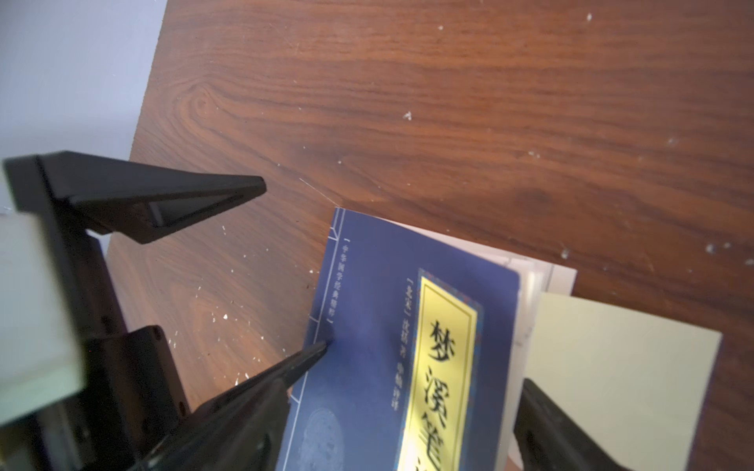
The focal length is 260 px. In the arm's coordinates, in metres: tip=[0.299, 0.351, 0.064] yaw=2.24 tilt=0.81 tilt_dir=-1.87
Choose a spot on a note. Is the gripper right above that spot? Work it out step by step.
Note: at (621, 367)
Spot straight below the gripper: (419, 365)
Error right in the image ≈ 0.075 m
Error up in the image ≈ 0.007 m
Image right, in the arm's axes = (cos(yaw), sin(yaw)) = (cos(2.24), sin(2.24)) = (-0.620, 0.784)
Image up, in the arm's axes = (-sin(yaw), cos(yaw)) = (-0.784, -0.620)
Move = error right × image right + error up × image up = 0.075 × (-0.620, 0.784) + 0.007 × (-0.784, -0.620) = (-0.052, 0.054) m
Target = tip + move = (0.299, 0.351) + (-0.052, 0.054) = (0.247, 0.405) m
Length of the move = √((-0.052)² + 0.054²) = 0.075 m
Lined up (within 0.02 m)? 0.075 ≥ 0.02, so no
